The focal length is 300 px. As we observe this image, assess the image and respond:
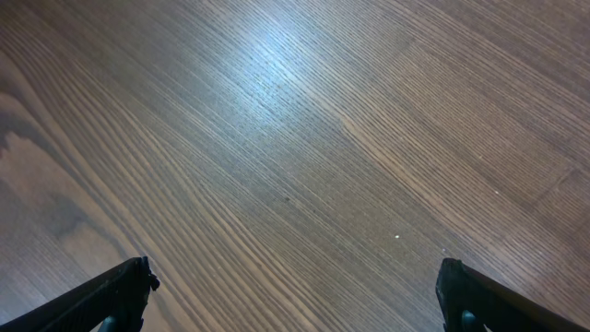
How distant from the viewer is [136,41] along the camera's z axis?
30.0 cm

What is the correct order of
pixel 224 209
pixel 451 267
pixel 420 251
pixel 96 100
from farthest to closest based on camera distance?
1. pixel 96 100
2. pixel 224 209
3. pixel 420 251
4. pixel 451 267

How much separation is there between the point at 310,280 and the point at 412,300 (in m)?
0.088

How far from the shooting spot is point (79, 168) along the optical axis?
305mm

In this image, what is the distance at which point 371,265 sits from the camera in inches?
10.16

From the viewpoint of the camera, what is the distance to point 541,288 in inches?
9.34

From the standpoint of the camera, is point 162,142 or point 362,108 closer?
point 362,108

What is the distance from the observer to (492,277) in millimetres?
243

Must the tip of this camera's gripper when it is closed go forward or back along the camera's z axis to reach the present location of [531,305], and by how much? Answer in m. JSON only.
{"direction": "back", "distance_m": 0.031}

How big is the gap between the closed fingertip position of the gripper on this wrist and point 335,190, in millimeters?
174

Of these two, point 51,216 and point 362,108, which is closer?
point 362,108

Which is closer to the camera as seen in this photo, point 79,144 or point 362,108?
point 362,108

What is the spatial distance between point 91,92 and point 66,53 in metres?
0.054

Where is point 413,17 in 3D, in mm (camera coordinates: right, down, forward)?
(103, -131, 261)

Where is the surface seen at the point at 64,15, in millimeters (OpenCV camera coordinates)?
(-245, -161, 315)

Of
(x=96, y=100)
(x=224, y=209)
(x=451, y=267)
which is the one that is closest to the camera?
(x=451, y=267)

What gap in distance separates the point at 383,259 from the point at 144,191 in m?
0.234

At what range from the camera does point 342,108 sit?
266mm

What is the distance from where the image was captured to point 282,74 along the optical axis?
276 mm

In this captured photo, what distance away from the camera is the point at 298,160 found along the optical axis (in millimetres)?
271

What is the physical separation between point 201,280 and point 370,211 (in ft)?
0.555

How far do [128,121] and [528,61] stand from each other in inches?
14.43

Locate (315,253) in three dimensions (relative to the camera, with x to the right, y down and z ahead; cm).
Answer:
(1.8, 7.6, 26.5)

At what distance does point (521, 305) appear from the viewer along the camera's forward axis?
0.064 m

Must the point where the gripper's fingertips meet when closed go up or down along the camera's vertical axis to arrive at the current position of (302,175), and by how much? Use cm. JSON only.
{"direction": "up", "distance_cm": 2.6}

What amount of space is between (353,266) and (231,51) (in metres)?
0.227

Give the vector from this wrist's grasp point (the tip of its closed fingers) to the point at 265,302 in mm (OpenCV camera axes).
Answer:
(-27, 90, 175)
